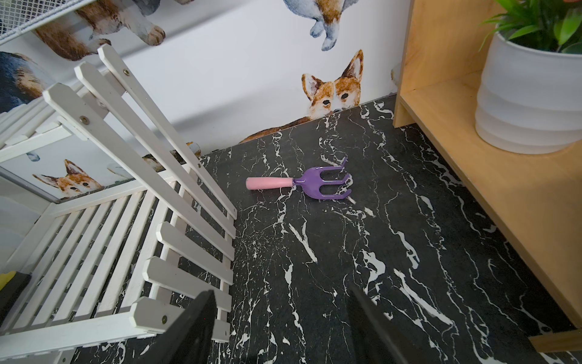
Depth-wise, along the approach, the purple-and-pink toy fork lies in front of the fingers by 296 mm.
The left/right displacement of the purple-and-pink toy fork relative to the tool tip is 51 mm to the right.
